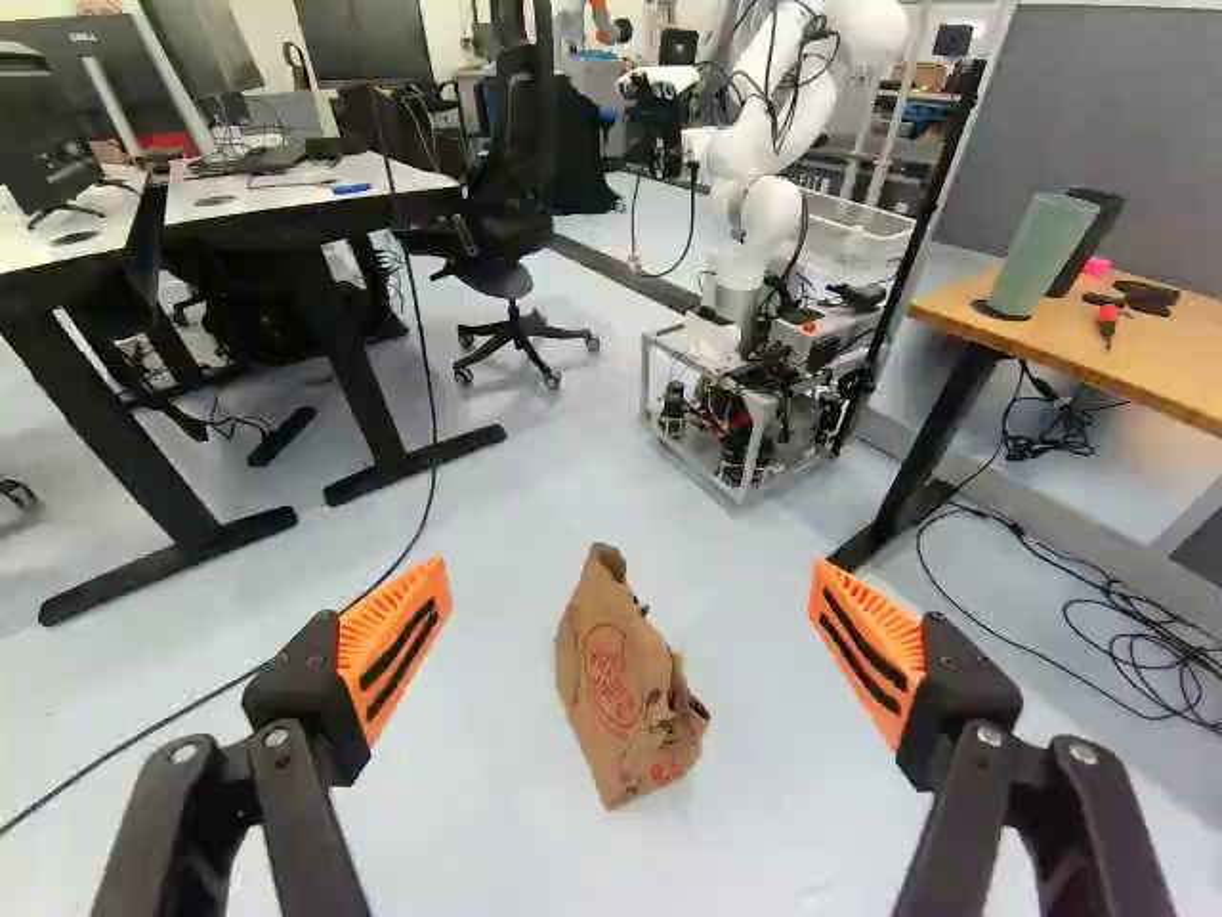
Looking at this photo, what's the depth of the green cup at (1054, 224)?
=> The green cup at (1054, 224) appears at a camera distance of 64.1 centimeters.
How broad is the green cup at (1054, 224)?
=> The green cup at (1054, 224) is approximately 8.0 centimeters in width.
